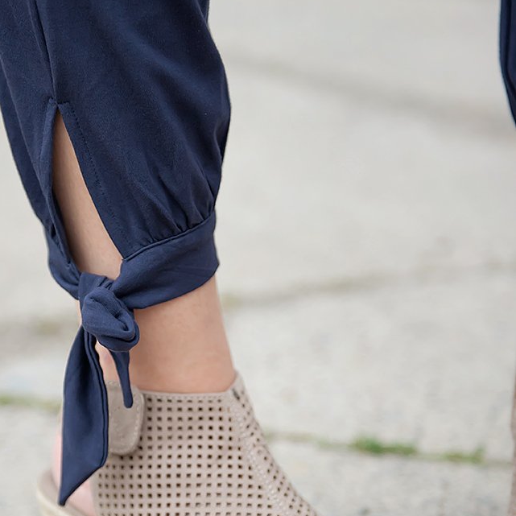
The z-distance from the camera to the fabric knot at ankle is 70.1 centimeters.
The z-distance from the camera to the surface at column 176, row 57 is 63.9 centimeters.
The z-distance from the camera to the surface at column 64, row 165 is 65.8 centimeters.
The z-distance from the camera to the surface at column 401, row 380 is 105.3 centimeters.
